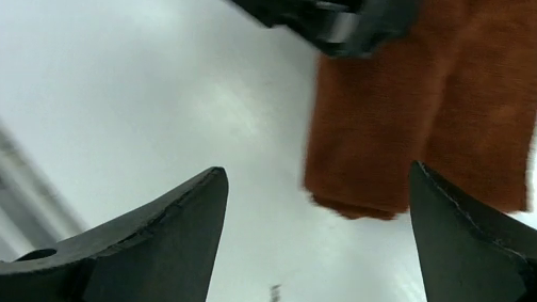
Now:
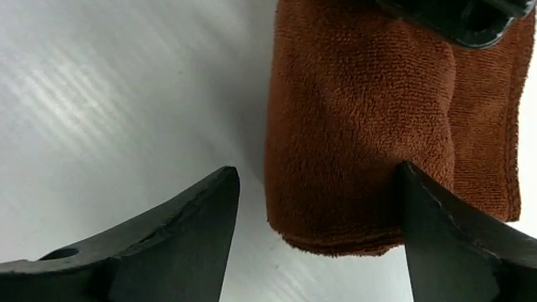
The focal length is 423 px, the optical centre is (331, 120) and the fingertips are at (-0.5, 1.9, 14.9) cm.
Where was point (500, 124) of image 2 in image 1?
[514, 126]
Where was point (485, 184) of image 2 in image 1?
[498, 176]
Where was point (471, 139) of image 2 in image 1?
[486, 138]
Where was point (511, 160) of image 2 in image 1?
[525, 157]
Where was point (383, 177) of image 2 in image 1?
[394, 170]
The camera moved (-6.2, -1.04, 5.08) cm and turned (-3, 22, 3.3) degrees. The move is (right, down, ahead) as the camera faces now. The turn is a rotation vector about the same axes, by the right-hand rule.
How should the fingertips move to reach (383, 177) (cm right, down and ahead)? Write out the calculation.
Same point in image 1: (394, 170)
Lens distortion: small
Without the rotation = (394, 170) rotated by (3, -22, -3.3) degrees = (232, 149)
Disparity in x = 232 - 383 = -151 px
Pixels from centre = 232 - 331 = -99 px
Depth = (focal length × move right - pixels from centre × move ahead) / disparity = (423 × (-6.2) - (-99) × 5.08) / (-151) = (-2622.6 - (-502.92)) / (-151) = -2119.68 / (-151) = 14.0 cm
Right of the camera = (x - centre x) × depth / focal length = (383 - 331) × 14.0 / 423 = 1.7 cm
Down from the camera = (y - centre y) × depth / focal length = (177 - 120) × 14.0 / 423 = 1.9 cm
Offset = (right, down, depth) - fingertips = (1.7, 1.9, 14.0) - (-0.5, 1.9, 14.9) = (2.2, 0.0, -0.9) cm
Would the fingertips close on that exact spot? maybe
